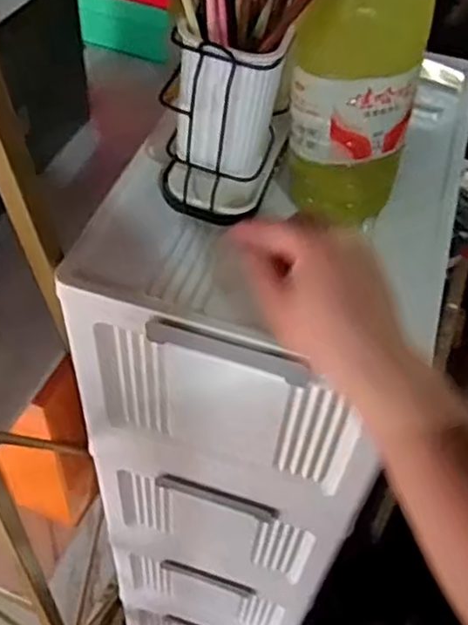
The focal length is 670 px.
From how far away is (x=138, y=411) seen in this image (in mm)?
649

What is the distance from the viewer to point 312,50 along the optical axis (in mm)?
496

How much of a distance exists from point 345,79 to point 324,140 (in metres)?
0.054

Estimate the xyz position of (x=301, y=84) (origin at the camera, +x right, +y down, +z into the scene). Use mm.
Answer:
(52, -174, 516)

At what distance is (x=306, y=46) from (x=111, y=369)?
314 mm

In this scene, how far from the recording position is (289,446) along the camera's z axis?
2.026ft

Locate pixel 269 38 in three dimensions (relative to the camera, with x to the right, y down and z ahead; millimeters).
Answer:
(25, -191, 471)

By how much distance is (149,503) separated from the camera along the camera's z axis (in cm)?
81.0

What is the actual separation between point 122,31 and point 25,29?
0.129m

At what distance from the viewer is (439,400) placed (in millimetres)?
399

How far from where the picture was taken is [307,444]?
609mm

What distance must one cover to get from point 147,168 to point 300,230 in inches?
9.29

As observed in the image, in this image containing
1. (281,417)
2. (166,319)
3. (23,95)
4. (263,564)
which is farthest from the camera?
(23,95)

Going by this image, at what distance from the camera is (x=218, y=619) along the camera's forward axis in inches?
41.46

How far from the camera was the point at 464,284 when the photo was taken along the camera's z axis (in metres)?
1.226

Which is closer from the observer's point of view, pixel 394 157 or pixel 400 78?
pixel 400 78

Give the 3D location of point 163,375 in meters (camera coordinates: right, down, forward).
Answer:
(-0.062, 0.055, 0.592)

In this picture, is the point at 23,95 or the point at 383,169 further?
the point at 23,95

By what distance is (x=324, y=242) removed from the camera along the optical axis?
1.413 ft

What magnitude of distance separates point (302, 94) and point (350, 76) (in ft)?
0.130

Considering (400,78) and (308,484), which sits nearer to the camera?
(400,78)

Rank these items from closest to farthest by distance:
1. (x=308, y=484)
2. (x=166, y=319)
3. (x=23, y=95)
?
(x=166, y=319)
(x=308, y=484)
(x=23, y=95)

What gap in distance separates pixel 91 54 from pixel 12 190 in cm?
57.8
